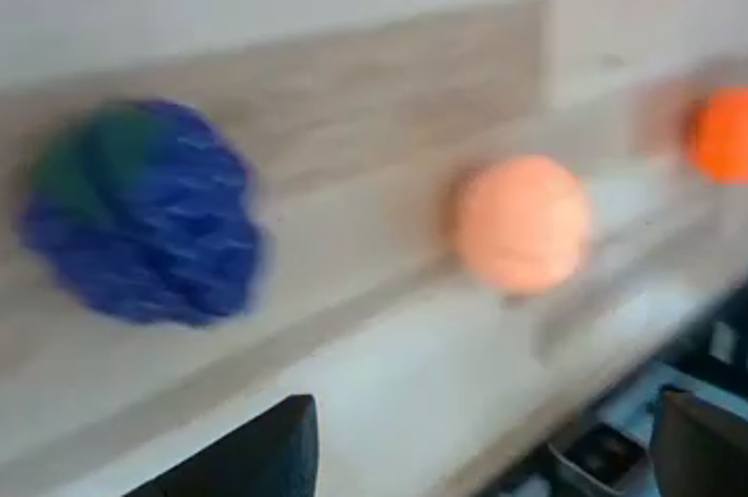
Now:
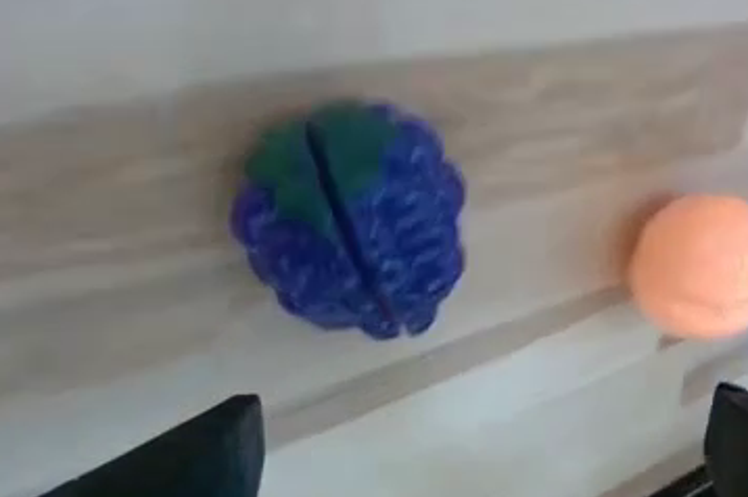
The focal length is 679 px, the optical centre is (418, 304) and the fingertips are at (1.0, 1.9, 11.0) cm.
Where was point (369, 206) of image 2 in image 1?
[148, 199]
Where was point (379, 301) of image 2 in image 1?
[182, 292]
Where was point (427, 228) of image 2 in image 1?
[213, 213]
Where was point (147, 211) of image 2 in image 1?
out of view
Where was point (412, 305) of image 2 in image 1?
[215, 292]
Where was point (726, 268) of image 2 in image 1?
[538, 223]
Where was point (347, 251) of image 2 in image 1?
[135, 247]
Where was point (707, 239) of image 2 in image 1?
[517, 199]
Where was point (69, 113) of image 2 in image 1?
out of view
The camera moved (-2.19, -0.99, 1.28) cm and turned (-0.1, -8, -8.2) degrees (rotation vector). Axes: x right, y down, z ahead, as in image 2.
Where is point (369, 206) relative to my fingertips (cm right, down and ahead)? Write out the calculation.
In image 1: (148, 199)
Lens distortion: small
With the camera's turn undone = (148, 199) rotated by (0.1, 8, 8.2) degrees = (269, 173)
Disparity in x = 269 - 369 = -100 px
Pixels from centre = 269 - 418 = -149 px
Depth = (focal length * move right - pixels from centre * move ahead) / disparity = (679 * (-2.19) - (-149) * 1.28) / (-100) = (-1487.01 - (-190.72)) / (-100) = -1296.29 / (-100) = 13.0 cm
Right of the camera = (x - centre x) * depth / focal length = (369 - 418) * 13.0 / 679 = -0.9 cm
Down from the camera = (y - centre y) * depth / focal length = (206 - 304) * 13.0 / 679 = -1.9 cm
Offset = (right, down, depth) - fingertips = (-0.9, -1.9, 13.0) - (1.0, 1.9, 11.0) = (-1.9, -3.8, 2.0) cm
Between the fingers? no
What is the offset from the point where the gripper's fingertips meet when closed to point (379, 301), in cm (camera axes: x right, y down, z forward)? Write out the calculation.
In image 1: (182, 292)
Lens distortion: small
With the camera's turn undone = (182, 292) rotated by (0.1, 8, 8.2) degrees = (288, 266)
Disparity in x = 288 - 379 = -91 px
Pixels from centre = 288 - 418 = -130 px
Depth = (focal length * move right - pixels from centre * move ahead) / disparity = (679 * (-2.19) - (-130) * 1.28) / (-91) = (-1487.01 - (-166.4)) / (-91) = -1320.61 / (-91) = 14.5 cm
Right of the camera = (x - centre x) * depth / focal length = (379 - 418) * 14.5 / 679 = -0.8 cm
Down from the camera = (y - centre y) * depth / focal length = (301 - 304) * 14.5 / 679 = -0.1 cm
Offset = (right, down, depth) - fingertips = (-0.8, -0.1, 14.5) - (1.0, 1.9, 11.0) = (-1.8, -2.0, 3.5) cm
Between the fingers? no
